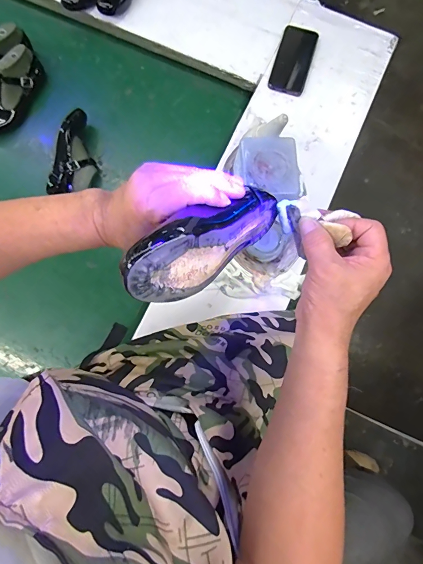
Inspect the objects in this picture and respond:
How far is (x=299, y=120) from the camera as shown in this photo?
0.767 m

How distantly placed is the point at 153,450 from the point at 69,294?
51.9 centimetres

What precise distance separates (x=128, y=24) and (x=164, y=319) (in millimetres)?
696

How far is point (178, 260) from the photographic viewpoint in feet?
0.941

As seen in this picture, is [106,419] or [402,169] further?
[402,169]

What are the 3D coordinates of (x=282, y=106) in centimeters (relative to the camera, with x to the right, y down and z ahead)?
(15.3, -37.9, 76.9)

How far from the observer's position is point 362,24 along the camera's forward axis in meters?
0.834

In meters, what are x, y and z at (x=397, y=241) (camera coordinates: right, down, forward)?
(0.775, -0.168, 1.485)

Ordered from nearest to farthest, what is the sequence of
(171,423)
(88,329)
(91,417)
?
1. (91,417)
2. (171,423)
3. (88,329)

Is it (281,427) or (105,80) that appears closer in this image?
(281,427)

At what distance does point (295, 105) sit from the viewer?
0.774 meters

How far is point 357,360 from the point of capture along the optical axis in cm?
143.3

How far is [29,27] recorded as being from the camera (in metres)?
0.857

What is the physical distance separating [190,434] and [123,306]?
1.128ft

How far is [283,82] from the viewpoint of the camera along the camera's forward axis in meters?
0.780

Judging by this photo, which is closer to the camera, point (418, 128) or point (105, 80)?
point (105, 80)

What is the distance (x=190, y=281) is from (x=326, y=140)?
606mm

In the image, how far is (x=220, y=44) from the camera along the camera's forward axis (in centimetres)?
80.9

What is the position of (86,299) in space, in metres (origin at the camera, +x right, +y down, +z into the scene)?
(-0.261, 0.036, 0.742)

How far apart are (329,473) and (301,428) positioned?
43mm

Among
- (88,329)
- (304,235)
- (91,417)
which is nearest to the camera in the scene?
(91,417)

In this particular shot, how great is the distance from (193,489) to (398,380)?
1.291 meters

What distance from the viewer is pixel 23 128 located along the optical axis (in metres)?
0.823
